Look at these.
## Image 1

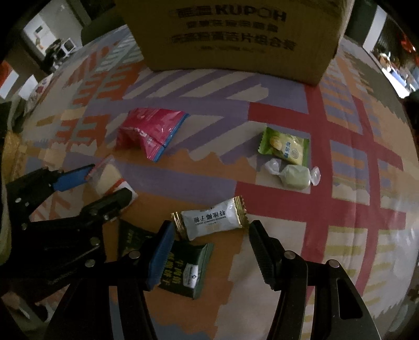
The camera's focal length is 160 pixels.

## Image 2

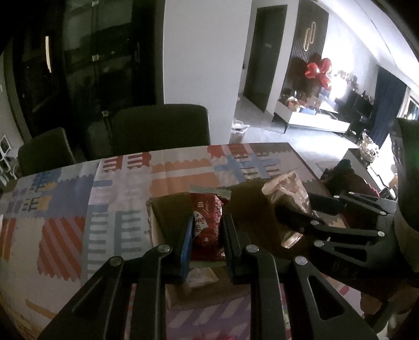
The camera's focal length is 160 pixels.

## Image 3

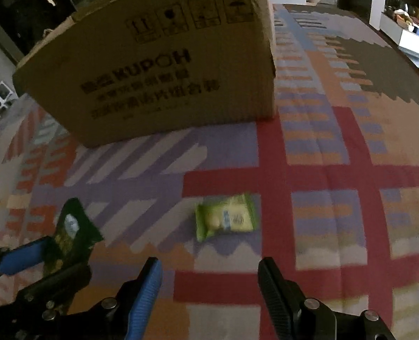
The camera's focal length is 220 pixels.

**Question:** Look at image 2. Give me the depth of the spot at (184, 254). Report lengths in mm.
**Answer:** 78

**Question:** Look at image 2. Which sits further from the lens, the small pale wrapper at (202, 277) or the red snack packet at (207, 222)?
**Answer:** small pale wrapper

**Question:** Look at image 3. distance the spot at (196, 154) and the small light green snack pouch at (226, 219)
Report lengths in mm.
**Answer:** 77

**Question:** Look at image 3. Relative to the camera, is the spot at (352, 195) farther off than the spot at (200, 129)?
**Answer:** no

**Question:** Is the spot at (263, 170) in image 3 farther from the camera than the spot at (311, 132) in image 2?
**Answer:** no

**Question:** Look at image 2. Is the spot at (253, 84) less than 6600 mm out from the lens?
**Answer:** yes

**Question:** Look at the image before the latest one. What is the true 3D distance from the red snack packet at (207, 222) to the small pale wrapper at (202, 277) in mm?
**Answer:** 203

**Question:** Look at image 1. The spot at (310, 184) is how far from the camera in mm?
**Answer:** 117

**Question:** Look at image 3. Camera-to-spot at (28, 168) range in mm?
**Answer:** 296

